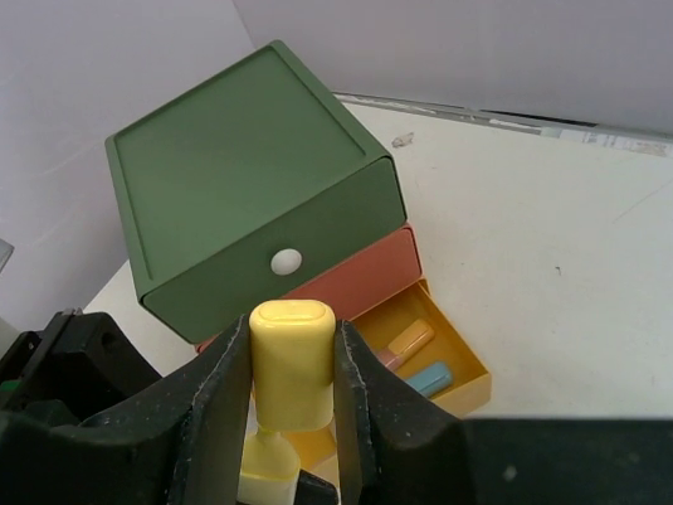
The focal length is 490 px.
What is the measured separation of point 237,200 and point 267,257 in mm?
45

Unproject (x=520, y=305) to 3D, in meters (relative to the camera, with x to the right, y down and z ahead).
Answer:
(0.171, 0.050, 0.465)

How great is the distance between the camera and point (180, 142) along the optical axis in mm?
398

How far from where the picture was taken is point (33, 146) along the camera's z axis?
0.574 m

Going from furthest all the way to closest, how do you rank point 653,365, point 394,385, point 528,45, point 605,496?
point 528,45
point 653,365
point 394,385
point 605,496

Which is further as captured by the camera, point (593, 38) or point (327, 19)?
point (327, 19)

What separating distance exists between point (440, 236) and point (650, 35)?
269 mm

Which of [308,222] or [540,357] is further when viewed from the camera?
[540,357]

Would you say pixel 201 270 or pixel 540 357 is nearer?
pixel 201 270

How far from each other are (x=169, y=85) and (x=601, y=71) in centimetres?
54.2

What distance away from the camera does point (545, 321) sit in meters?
0.449

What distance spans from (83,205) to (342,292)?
1.434 ft

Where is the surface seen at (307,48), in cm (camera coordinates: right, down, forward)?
(-4.4, -30.2, 74.5)

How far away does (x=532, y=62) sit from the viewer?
0.576 m

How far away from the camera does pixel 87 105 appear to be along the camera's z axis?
61.2 cm

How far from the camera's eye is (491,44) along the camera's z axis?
1.925 feet

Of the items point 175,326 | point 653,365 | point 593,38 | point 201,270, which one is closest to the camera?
point 201,270

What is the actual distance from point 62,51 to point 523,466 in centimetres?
68.2

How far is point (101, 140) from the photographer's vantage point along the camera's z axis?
25.15 inches

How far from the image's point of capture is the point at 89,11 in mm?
584

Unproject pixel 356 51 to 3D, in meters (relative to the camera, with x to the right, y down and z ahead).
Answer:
(0.027, -0.279, 0.701)

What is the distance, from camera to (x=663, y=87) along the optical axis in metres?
0.519

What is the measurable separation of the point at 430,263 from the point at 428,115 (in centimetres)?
24.3
